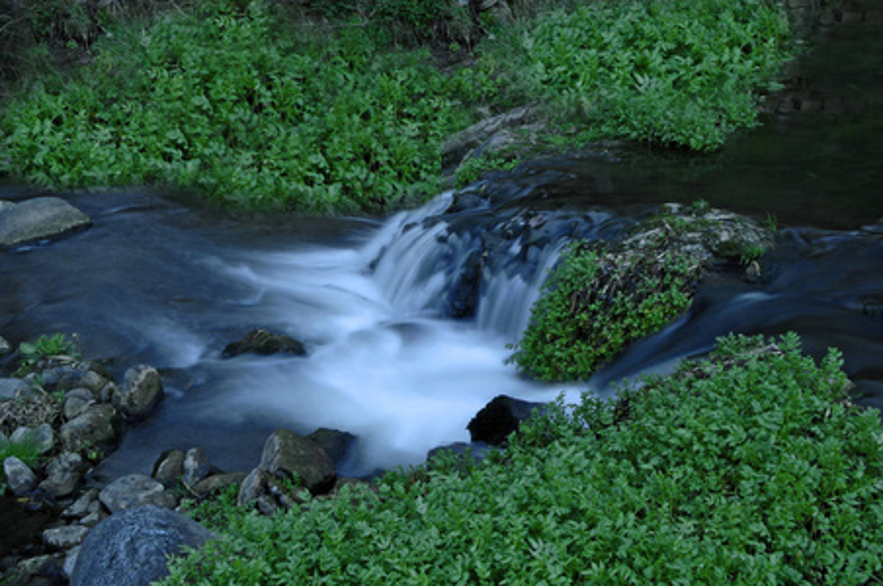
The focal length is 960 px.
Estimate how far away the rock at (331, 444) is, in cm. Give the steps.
Endpoints: (315, 429), (344, 459)
Real size ≈ 31.8 cm
Apparent size = √((344 - 315)² + (459 - 429)²) = 42 px
Distance = focal length · real size / apparent size = 960 · 31.8 / 42 = 726.9 cm
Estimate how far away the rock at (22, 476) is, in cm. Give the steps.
Endpoints: (16, 457), (17, 496)
Real size ≈ 28.5 cm
Apparent size = √((17 - 16)² + (496 - 457)²) = 39 px
Distance = focal length · real size / apparent size = 960 · 28.5 / 39 = 701.5 cm
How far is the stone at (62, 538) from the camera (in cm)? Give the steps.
Endpoints: (42, 534), (88, 532)
Real size ≈ 30.8 cm
Apparent size = √((88 - 42)² + (534 - 532)²) = 46 px
Distance = focal length · real size / apparent size = 960 · 30.8 / 46 = 642.8 cm
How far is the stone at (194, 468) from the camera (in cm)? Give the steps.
Endpoints: (191, 448), (191, 487)
Real size ≈ 29.0 cm
Apparent size = 487 - 448 = 39 px
Distance = focal length · real size / apparent size = 960 · 29.0 / 39 = 713.8 cm
